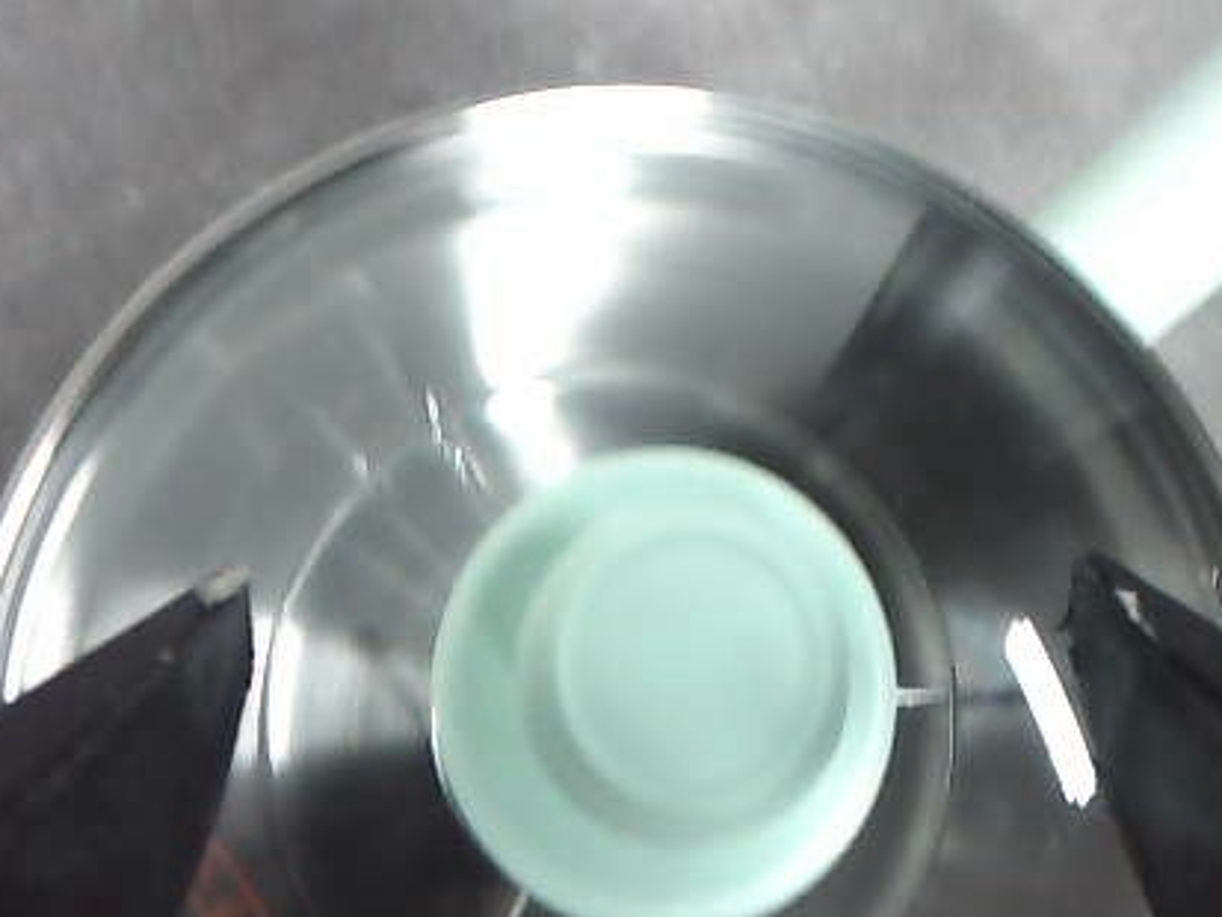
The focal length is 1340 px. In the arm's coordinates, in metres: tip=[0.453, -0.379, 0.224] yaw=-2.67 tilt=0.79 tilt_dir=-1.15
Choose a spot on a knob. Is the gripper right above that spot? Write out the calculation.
Knob: pixel (670, 690)
Spot straight below the gripper: (675, 604)
Offset right in the image ≈ -0.001 m
Offset up in the image ≈ -0.008 m
Image right, in the arm's axes = (cos(yaw), sin(yaw)) = (cos(-2.67), sin(-2.67)) = (-0.891, -0.454)
Image up, in the arm's axes = (-sin(yaw), cos(yaw)) = (0.454, -0.891)
Move = offset right × image right + offset up × image up = -0.001 × (-0.891, -0.454) + (-0.008) × (0.454, -0.891) = (-0.003, 0.008) m
Target = tip + move = (0.453, -0.379) + (-0.003, 0.008) = (0.450, -0.371) m
Distance to move = √((-0.003)² + 0.008²) = 0.009 m
Lined up (within 0.02 m)? 0.009 < 0.02, so yes
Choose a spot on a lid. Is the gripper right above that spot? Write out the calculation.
Lid: pixel (557, 285)
Spot straight below the gripper: (675, 604)
Offset right in the image ≈ -0.014 m
Offset up in the image ≈ 0.056 m
Image right, in the arm's axes = (cos(yaw), sin(yaw)) = (cos(-2.67), sin(-2.67)) = (-0.891, -0.454)
Image up, in the arm's axes = (-sin(yaw), cos(yaw)) = (0.454, -0.891)
Move = offset right × image right + offset up × image up = -0.014 × (-0.891, -0.454) + 0.056 × (0.454, -0.891) = (0.038, -0.044) m
Target = tip + move = (0.453, -0.379) + (0.038, -0.044) = (0.491, -0.423) m
Distance to move = √(0.038² + (-0.044)²) = 0.058 m
Lined up (within 0.02 m)? 0.058 ≥ 0.02, so no
